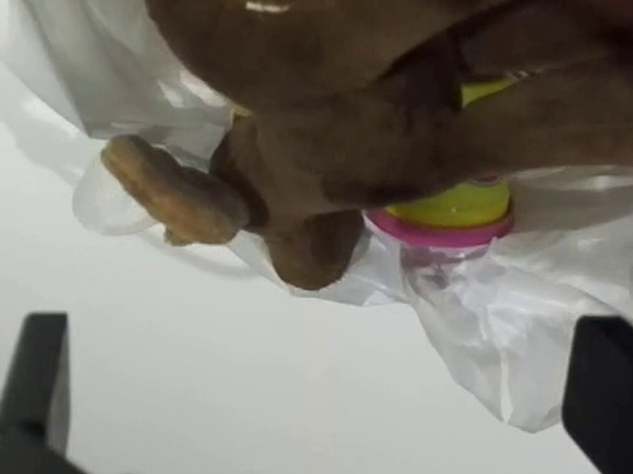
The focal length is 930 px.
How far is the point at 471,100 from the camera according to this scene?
0.212 metres

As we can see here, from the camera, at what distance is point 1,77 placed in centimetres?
39.4

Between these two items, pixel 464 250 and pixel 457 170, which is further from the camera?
pixel 464 250

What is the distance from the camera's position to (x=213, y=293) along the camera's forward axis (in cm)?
44.1

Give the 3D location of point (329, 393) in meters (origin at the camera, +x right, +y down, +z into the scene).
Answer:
(0.005, 0.077, 0.465)

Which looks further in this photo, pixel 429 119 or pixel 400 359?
pixel 400 359

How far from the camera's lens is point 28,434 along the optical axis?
0.113 meters

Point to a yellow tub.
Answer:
(452, 207)

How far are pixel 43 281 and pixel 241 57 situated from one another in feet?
0.954

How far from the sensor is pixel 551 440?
45.0 cm

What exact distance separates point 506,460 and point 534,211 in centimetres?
16.9

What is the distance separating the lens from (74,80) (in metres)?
0.298

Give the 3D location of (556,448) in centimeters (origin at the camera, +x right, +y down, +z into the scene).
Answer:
(10.6, 9.6, 45.3)

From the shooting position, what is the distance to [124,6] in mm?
314

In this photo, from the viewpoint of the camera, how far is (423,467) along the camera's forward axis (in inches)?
18.89

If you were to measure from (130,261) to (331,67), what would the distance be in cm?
26.2

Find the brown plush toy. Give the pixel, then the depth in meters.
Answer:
[383, 9], 0.190 meters

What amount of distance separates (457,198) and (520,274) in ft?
0.119
